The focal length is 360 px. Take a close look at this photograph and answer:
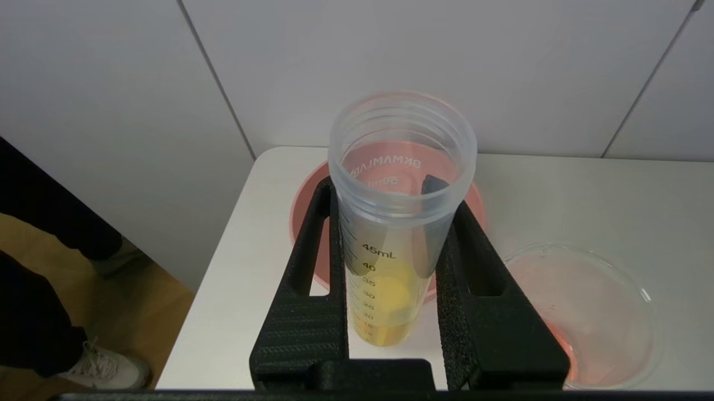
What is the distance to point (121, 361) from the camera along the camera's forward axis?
3.327ft

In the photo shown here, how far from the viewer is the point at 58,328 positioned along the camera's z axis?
2.863ft

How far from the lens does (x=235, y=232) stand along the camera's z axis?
380 mm

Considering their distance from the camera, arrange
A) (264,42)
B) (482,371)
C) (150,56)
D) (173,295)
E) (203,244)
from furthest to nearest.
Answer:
1. (173,295)
2. (203,244)
3. (150,56)
4. (264,42)
5. (482,371)

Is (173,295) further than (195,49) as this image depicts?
Yes

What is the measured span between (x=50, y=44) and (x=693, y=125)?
62.7cm

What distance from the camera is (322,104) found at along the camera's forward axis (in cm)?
37.9

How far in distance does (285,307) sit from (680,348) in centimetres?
32.9

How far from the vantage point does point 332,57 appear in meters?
0.332

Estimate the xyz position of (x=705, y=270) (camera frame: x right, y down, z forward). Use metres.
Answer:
(0.290, 0.060, 0.294)

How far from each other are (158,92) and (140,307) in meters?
1.041

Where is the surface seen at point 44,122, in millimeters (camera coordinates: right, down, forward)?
(-405, -99, 468)

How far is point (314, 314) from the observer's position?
0.074 m

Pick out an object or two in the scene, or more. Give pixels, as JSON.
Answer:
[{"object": "pink bowl", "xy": [304, 195]}]

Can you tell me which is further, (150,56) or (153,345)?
(153,345)

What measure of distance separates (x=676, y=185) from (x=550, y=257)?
23.6 cm

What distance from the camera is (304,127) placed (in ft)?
1.351

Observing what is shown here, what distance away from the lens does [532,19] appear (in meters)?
0.279
